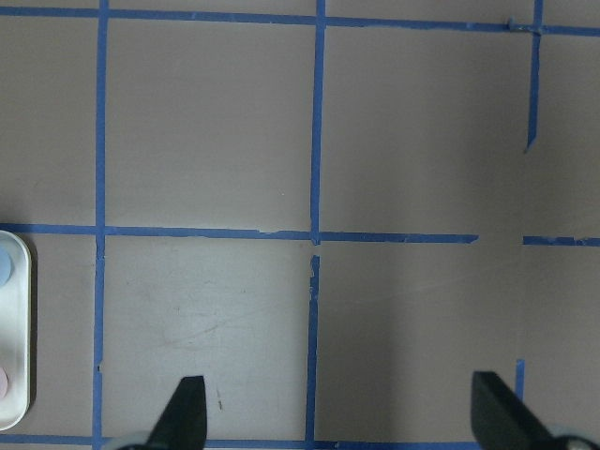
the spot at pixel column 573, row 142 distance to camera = 48.3 cm.
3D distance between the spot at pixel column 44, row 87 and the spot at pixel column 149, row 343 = 29.8 cm.
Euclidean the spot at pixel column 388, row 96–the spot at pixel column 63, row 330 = 44.3 cm.
